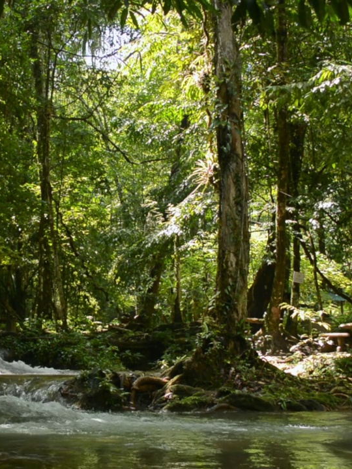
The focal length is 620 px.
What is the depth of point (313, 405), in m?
8.449
